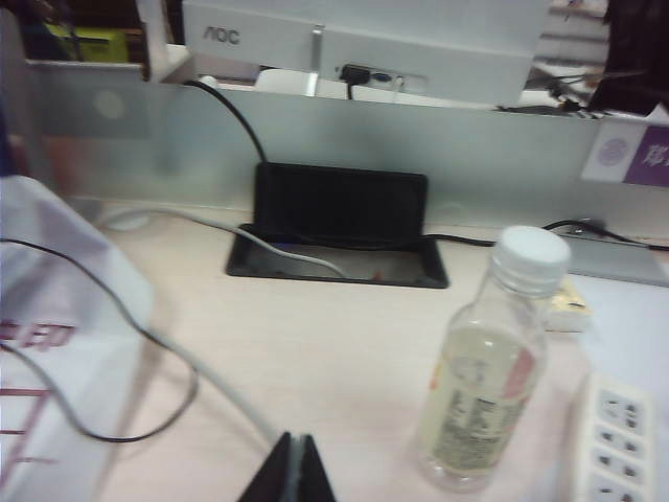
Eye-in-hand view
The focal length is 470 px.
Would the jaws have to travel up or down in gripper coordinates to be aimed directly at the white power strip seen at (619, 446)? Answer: Down.
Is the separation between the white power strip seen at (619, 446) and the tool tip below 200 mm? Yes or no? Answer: No.
